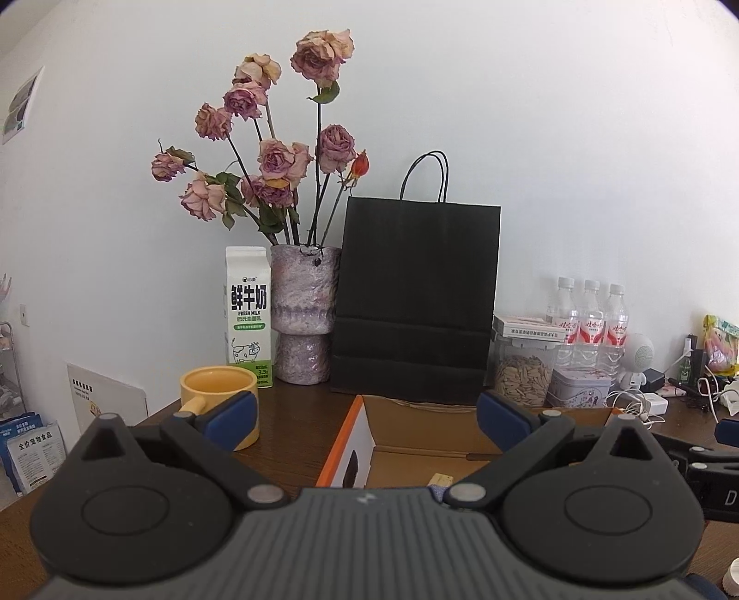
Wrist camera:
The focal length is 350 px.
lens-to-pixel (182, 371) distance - 75.1 cm
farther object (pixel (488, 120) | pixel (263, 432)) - pixel (488, 120)
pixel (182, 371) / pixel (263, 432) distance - 46.9 cm
